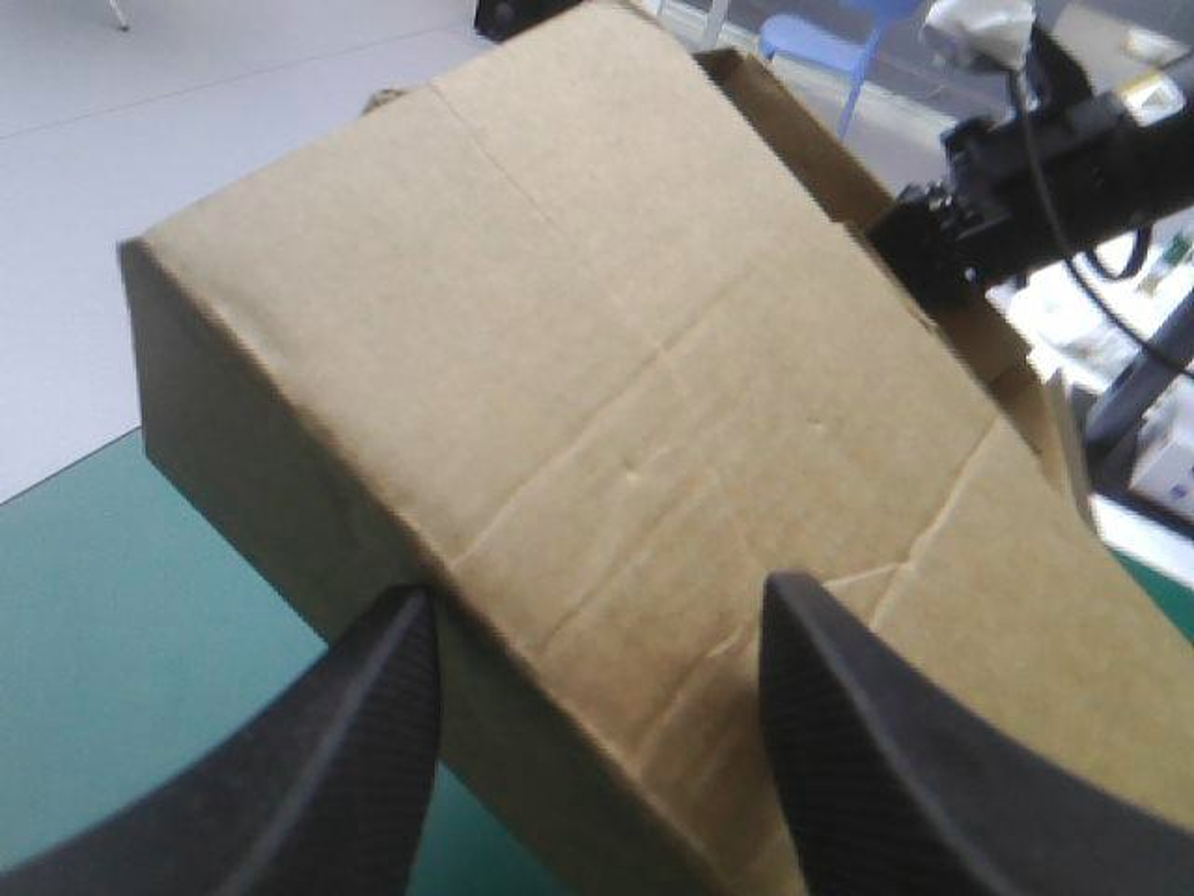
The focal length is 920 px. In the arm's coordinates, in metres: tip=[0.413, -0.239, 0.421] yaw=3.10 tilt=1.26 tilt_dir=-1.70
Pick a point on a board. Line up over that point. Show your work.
Board: at (618, 430)
Spot straight below the gripper: (602, 645)
Gap right in the picture ≈ 0.000 m
Gap up in the picture ≈ 0.030 m
Picture right, in the arm's axes = (cos(yaw), sin(yaw)) = (cos(3.10), sin(3.10)) = (-0.999, 0.042)
Picture up, in the arm's axes = (-sin(yaw), cos(yaw)) = (-0.042, -0.999)
Move = gap right × picture right + gap up × picture up = 0.000 × (-0.999, 0.042) + 0.030 × (-0.042, -0.999) = (-0.001, -0.030) m
Target = tip + move = (0.413, -0.239) + (-0.001, -0.030) = (0.412, -0.269) m
Distance to move = √((-0.001)² + (-0.030)²) = 0.030 m
Lined up before the move (within 0.02 m)? 0.030 ≥ 0.02, so no
